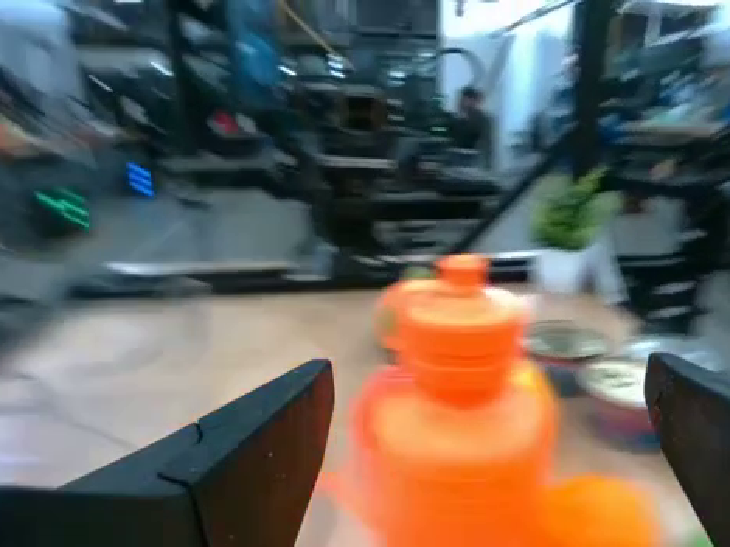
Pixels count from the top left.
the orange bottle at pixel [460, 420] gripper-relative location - left by 0.00 m; down by 0.05 m; forward by 0.06 m
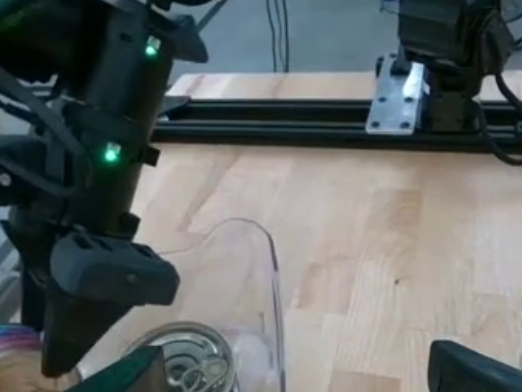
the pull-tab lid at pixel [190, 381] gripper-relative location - left by 0.05 m; down by 0.14 m; forward by 0.21 m
